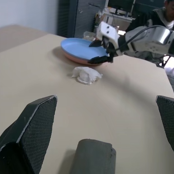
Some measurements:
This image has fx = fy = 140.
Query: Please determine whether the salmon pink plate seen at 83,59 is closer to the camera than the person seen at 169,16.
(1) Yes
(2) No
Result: 1
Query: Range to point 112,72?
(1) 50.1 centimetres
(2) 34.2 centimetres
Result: 1
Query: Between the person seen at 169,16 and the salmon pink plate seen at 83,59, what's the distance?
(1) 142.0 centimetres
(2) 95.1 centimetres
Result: 2
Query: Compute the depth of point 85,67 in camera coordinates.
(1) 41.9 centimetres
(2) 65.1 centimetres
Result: 1
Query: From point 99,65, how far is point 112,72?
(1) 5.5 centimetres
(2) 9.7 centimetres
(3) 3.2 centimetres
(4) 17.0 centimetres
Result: 1
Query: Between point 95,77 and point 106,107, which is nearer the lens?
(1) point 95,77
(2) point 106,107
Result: 2
